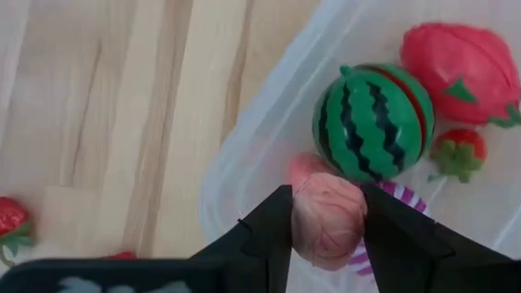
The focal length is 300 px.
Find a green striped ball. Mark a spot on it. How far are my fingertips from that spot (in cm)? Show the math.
Where the fingertips would meet: pixel (325, 196), depth ≈ 10.9 cm
Green striped ball: pixel (374, 121), depth ≈ 13.5 cm
Forward = object depth − fingertip depth = 13.5 − 10.9 = 2.6 cm
Right of the fingertips ≈ 2.4 cm
Down from the fingertips ≈ -3.0 cm
Distance = √(forward² + right² + down²) = √(2.6² + 2.4² + (-3.0)²) = 4.6 cm
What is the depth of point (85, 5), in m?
0.23
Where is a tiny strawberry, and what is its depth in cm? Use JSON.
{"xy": [457, 153], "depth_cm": 16.8}
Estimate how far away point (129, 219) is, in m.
0.21
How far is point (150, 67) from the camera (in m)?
0.22
